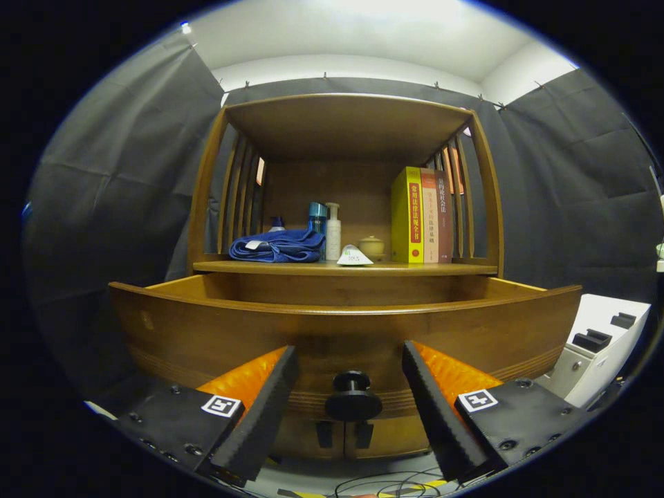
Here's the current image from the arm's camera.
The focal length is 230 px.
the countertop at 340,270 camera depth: 337 mm
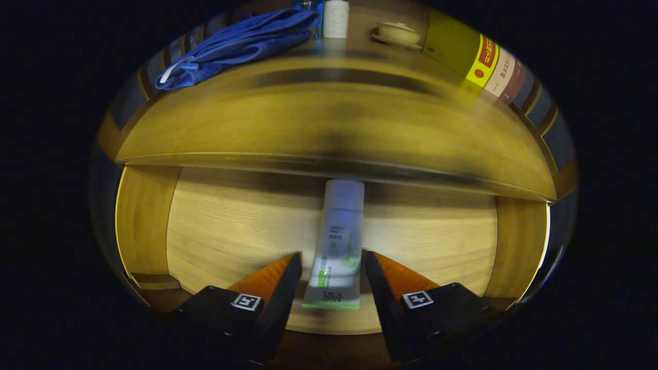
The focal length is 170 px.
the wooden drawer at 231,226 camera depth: 153 mm
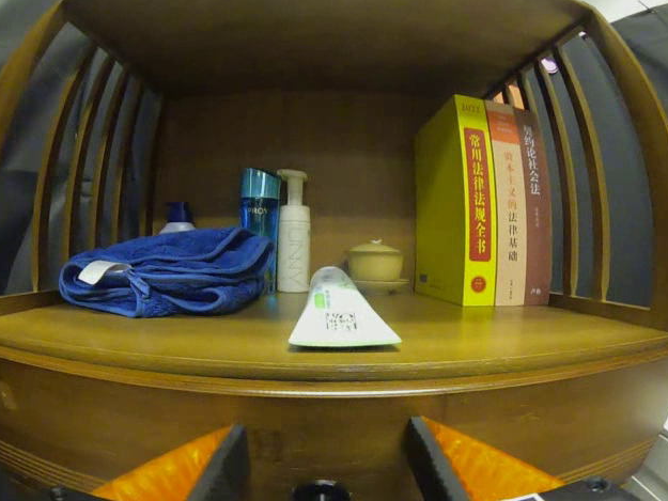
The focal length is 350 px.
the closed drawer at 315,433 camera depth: 138 mm
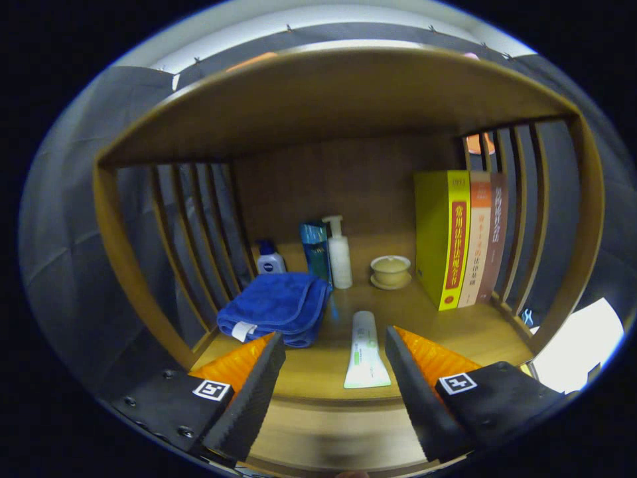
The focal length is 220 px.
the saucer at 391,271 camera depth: 510 mm
